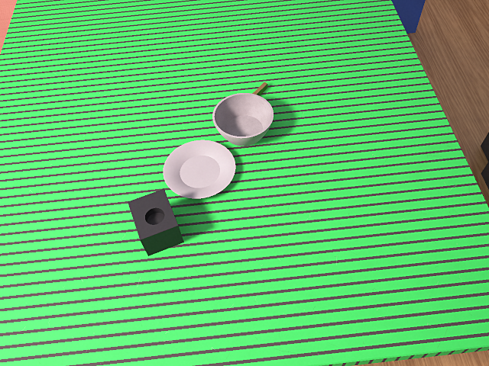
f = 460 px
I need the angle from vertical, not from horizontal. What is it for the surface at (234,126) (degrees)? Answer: 90
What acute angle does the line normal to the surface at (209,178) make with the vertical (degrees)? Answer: 0
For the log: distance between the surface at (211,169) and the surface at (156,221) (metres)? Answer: 0.174
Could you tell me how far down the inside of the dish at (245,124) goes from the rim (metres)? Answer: 0.047
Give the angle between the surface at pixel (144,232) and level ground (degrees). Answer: 1
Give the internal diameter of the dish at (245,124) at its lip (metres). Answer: 0.119
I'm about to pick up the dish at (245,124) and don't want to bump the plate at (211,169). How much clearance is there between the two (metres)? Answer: 0.015
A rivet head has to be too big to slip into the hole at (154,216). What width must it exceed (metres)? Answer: 0.035
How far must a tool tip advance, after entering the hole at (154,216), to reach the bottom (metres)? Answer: 0.016
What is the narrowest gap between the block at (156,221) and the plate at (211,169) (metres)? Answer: 0.024
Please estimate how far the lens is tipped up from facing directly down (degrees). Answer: 35
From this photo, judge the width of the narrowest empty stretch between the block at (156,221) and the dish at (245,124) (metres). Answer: 0.175
